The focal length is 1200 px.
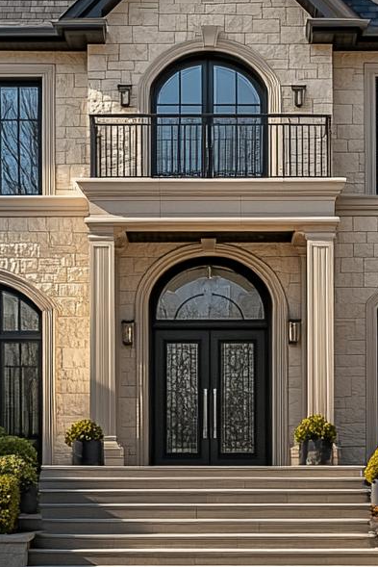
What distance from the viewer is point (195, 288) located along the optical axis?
1919 cm

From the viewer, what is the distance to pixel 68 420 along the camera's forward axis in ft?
60.4

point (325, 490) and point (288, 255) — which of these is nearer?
point (325, 490)

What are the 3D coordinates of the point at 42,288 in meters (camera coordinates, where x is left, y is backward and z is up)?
(2.26, -18.63, -0.07)

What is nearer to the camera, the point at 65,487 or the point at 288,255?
the point at 65,487

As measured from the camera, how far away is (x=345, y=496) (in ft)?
50.9

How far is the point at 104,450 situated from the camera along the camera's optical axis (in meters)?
17.3

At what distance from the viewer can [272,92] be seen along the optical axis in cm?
1850

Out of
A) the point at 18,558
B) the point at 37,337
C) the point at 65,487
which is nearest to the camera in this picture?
the point at 18,558

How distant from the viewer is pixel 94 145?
18.2 meters

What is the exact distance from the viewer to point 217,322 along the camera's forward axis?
62.5 ft

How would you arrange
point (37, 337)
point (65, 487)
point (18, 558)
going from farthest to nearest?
1. point (37, 337)
2. point (65, 487)
3. point (18, 558)

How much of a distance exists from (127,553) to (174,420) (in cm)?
519

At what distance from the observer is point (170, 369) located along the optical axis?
1900 centimetres

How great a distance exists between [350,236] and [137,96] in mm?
3945

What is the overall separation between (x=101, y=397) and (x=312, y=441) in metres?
3.14

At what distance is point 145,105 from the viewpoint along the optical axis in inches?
728

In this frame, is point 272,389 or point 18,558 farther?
point 272,389

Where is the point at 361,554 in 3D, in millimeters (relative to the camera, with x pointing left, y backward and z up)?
(-1972, -13753, -3094)

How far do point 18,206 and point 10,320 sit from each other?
5.85ft

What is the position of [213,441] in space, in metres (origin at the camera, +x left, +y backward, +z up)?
(-0.38, -18.86, -2.47)

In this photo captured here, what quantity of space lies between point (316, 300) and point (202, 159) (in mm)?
2889

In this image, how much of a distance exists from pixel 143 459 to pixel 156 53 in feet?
20.6
